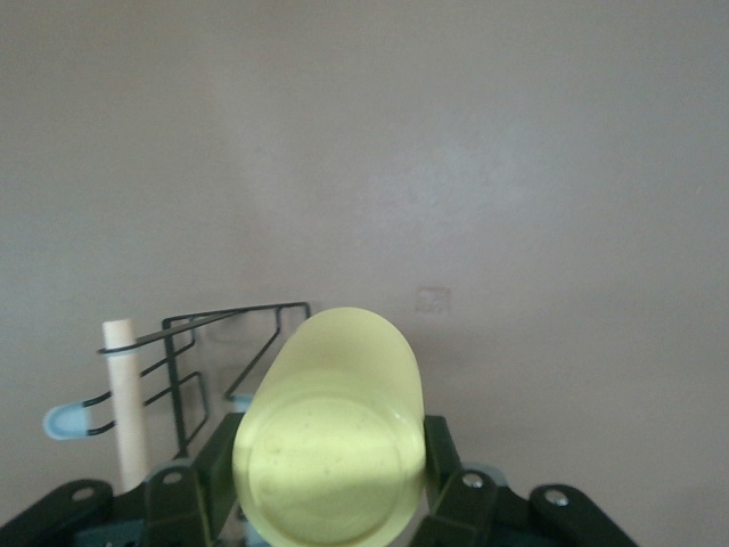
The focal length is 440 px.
[request] Checking: how far is the wooden handle at 129,399 from my camera right now in mm? Roughly is fine. Don't use digits.
[reply] two hundred twenty-seven millimetres
[request] Checking: how far is the yellow cup at 329,438 from my camera right now in mm? Roughly is fine. Don't use digits.
[reply] one hundred twenty-five millimetres
[request] Checking: how far is the surface at 396,335 from my camera right now in mm? Roughly is fine. Don't use digits.
[reply] one hundred eighty-nine millimetres
[request] Checking: how far is the surface at 71,328 from my camera right now in mm? Roughly is fine. Don't use digits.
[reply] four hundred nine millimetres
[request] Checking: how far is the surface at 154,213 from my camera right now in mm? Roughly is fine. Don't use digits.
[reply] four hundred millimetres
[request] Checking: how far is the surface at 512,504 from my camera right now in mm? Roughly is fine. Don't use digits.
[reply] one hundred ten millimetres
[request] Estimate the distance between the camera and the surface at 8,296. I need it in mm. Roughly is fine. Don't use digits.
[reply] four hundred thirteen millimetres
[request] how far away is the surface at 228,268 from the camera in this shot
I need it in mm. Roughly is fine. Don't use digits.
[reply] three hundred ninety-six millimetres
